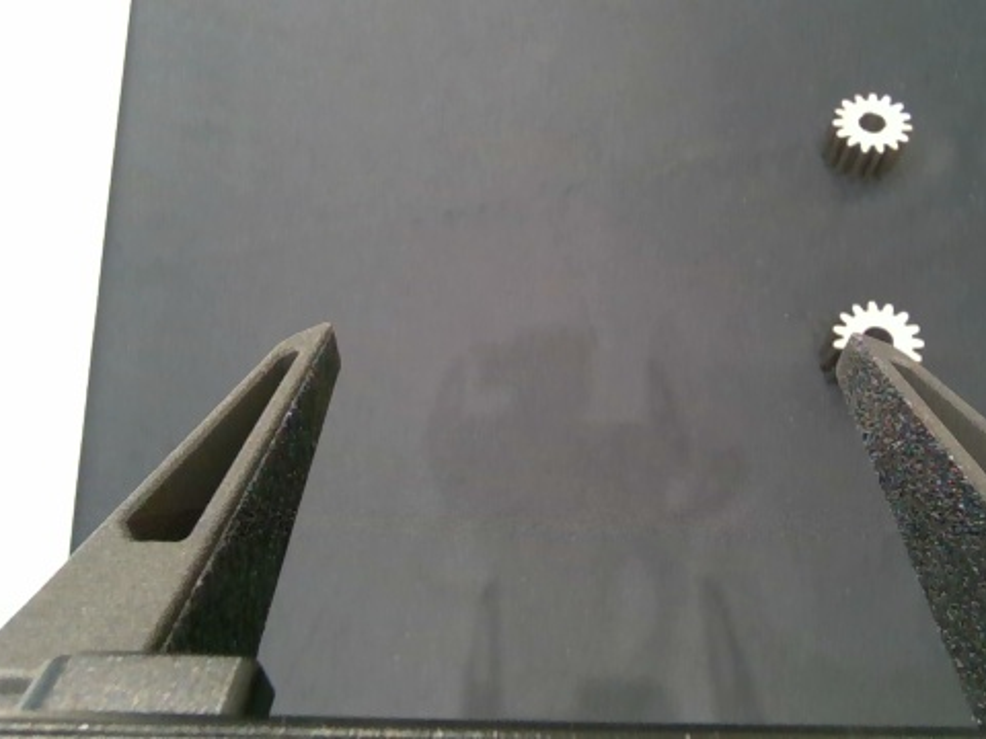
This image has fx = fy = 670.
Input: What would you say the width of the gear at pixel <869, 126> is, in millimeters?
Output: around 40 mm
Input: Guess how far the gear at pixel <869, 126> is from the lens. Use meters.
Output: around 0.381 m
